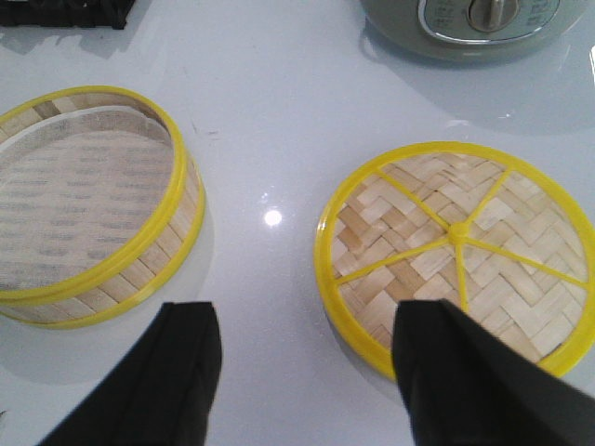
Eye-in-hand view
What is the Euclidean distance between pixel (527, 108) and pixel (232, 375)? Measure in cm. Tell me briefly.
Going straight from pixel (527, 108) to pixel (232, 375) covers 37.4 cm.
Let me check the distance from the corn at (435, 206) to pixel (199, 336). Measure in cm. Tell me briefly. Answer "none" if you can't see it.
none
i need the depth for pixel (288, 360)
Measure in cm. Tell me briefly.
In camera coordinates, pixel (288, 360) has a depth of 35.6 cm.
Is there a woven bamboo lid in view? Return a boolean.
true
